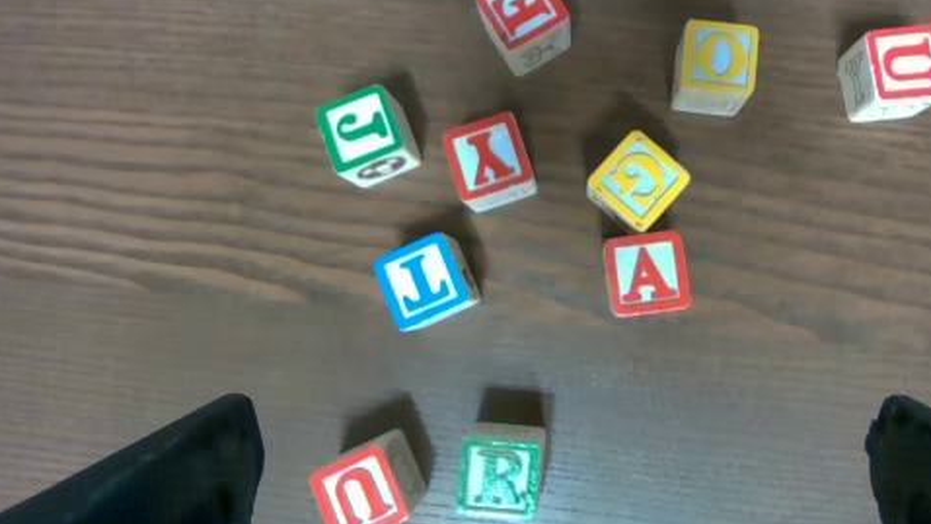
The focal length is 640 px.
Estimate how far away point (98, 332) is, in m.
0.277
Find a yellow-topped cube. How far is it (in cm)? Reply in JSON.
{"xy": [639, 180], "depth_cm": 24.8}
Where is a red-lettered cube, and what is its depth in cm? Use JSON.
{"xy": [491, 172], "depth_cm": 25.0}
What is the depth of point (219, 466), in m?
0.086
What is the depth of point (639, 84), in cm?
28.5
